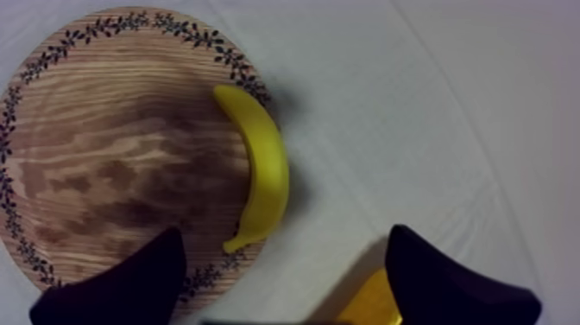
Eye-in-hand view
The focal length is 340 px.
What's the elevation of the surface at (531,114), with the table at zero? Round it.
about 8 cm
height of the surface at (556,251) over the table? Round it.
about 5 cm
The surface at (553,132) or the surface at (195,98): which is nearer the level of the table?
the surface at (195,98)
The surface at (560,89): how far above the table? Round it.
about 13 cm
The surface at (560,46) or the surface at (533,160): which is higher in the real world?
the surface at (560,46)
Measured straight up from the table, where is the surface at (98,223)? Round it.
about 0 cm
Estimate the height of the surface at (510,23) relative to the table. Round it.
about 11 cm
